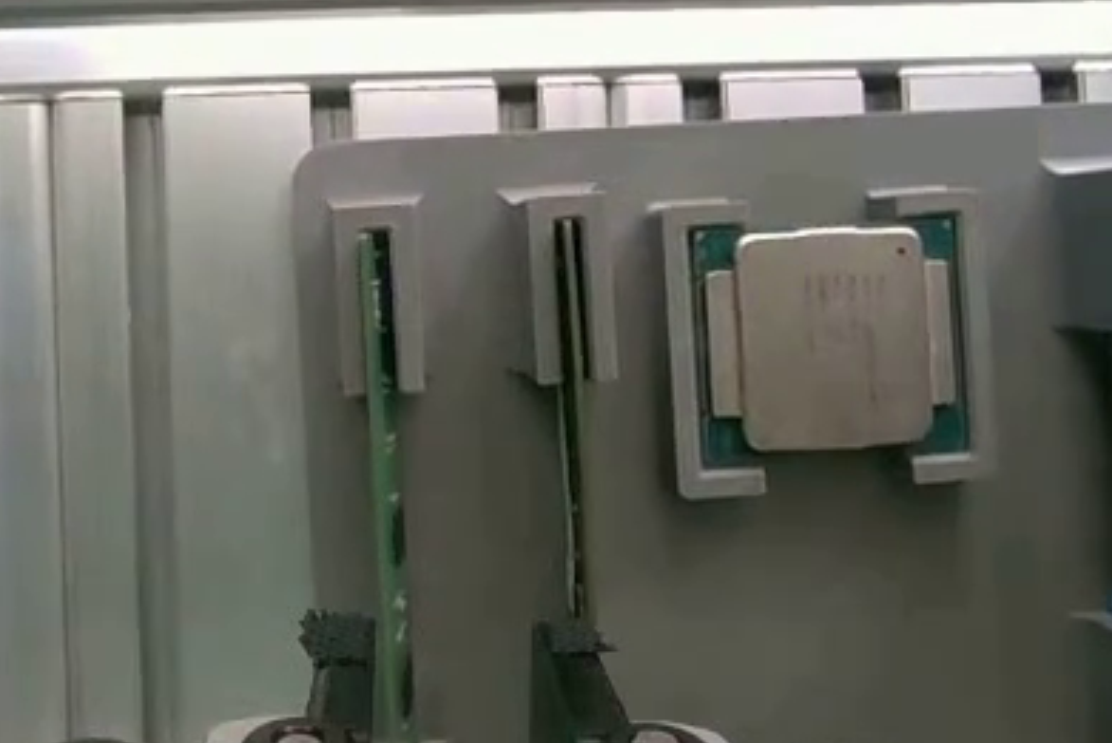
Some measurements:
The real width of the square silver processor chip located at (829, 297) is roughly 4 centimeters.
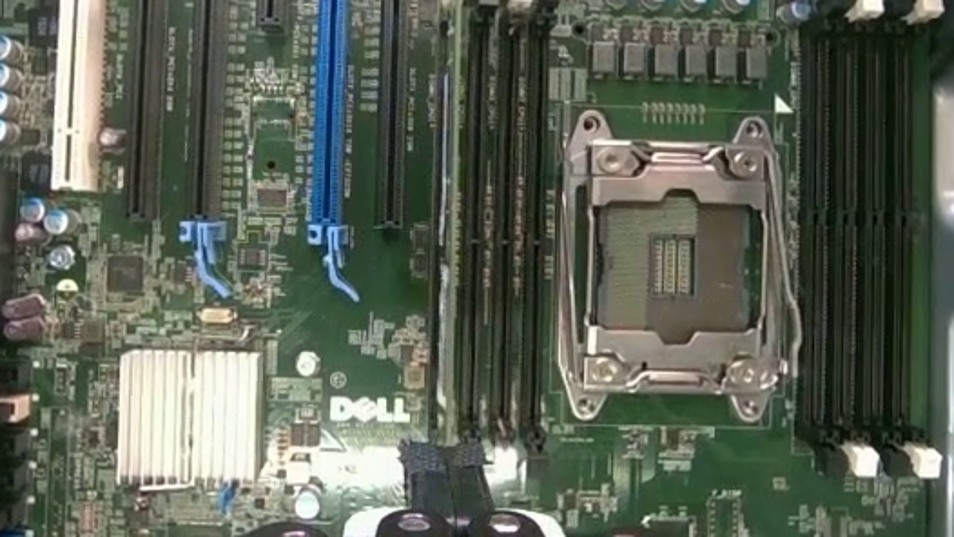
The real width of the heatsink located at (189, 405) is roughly 4 centimeters.
